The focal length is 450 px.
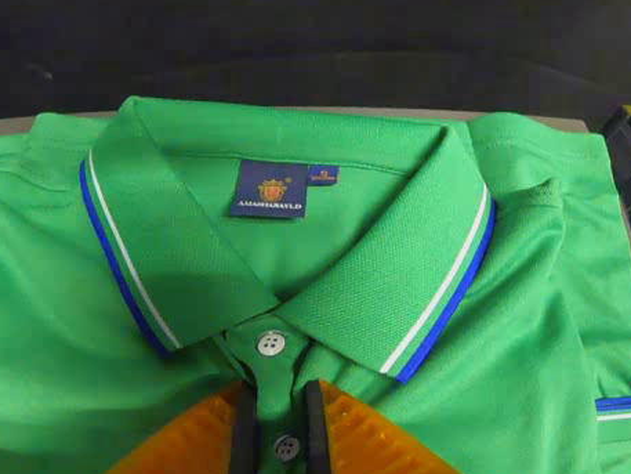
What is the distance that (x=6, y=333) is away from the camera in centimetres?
14.0

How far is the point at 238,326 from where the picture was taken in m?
0.153

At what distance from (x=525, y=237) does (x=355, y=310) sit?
79 mm

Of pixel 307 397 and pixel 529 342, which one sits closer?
pixel 307 397

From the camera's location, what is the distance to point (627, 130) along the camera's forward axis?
0.267 metres

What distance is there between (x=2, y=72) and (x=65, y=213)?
0.661m

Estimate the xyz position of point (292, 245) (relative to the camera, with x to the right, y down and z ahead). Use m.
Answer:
(-0.009, 0.004, 0.176)

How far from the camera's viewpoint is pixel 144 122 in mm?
197

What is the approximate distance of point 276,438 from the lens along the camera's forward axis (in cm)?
12.8

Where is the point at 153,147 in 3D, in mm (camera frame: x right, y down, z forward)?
(-71, -45, 186)

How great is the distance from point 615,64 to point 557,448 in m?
0.956

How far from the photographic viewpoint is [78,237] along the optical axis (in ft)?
0.564

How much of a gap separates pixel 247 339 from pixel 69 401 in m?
0.070

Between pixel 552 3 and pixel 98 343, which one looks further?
pixel 552 3

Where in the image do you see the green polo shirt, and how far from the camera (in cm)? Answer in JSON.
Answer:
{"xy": [13, 359], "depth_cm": 13.5}

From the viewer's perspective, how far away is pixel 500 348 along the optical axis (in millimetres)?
155

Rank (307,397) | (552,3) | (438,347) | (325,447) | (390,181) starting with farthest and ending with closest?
1. (552,3)
2. (390,181)
3. (438,347)
4. (307,397)
5. (325,447)

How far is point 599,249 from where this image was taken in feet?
0.603
